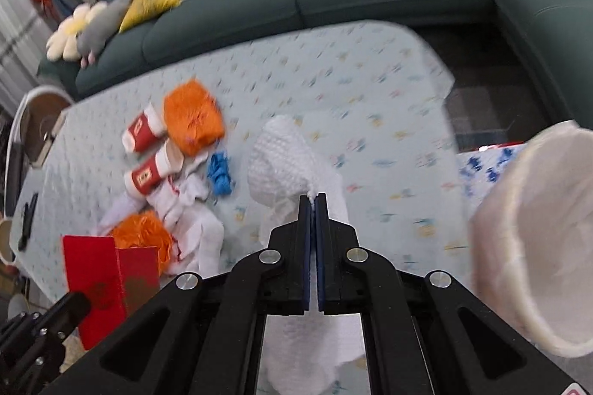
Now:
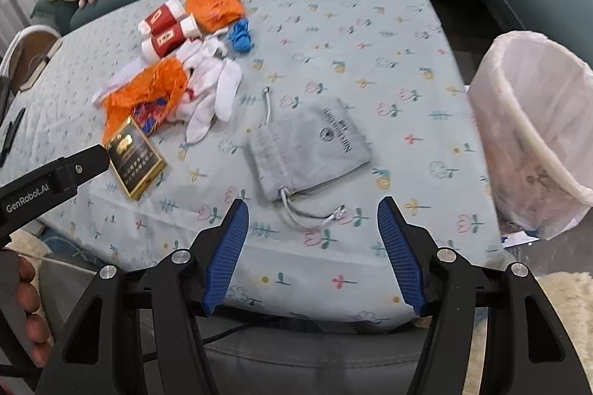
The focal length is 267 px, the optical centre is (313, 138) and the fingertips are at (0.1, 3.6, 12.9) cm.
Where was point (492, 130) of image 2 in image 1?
[493, 281]
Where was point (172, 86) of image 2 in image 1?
[159, 245]
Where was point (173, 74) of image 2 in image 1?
[156, 235]
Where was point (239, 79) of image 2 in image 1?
[221, 242]
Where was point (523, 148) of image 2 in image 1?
[519, 320]
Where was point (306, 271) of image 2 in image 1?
out of view
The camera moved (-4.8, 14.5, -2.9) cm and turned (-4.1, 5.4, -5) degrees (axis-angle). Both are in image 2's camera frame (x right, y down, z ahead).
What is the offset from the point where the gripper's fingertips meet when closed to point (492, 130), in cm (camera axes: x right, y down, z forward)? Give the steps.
Same point in image 1: (493, 281)
Lens distortion: too large to triangulate
Depth ~ 23.6 cm
Right of the camera ~ 19.1 cm
Down from the camera ~ -0.8 cm
Offset = (right, down, depth) - fingertips = (19.1, -0.8, 23.6) - (0.1, 3.6, 12.9) = (19.0, -4.4, 10.7) cm
If I closed now, would that point be between the fingertips? no
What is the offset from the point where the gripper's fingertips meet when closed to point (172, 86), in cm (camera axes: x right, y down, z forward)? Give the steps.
Same point in image 1: (159, 245)
Lens distortion: too large to triangulate
Depth ~ 26.0 cm
Right of the camera ~ -15.5 cm
Down from the camera ~ -5.7 cm
Offset = (right, down, depth) - fingertips = (-15.5, -5.7, 26.0) - (0.1, 3.6, 12.9) = (-15.6, -9.3, 13.1) cm
If I closed now, would that point be between the fingertips? no
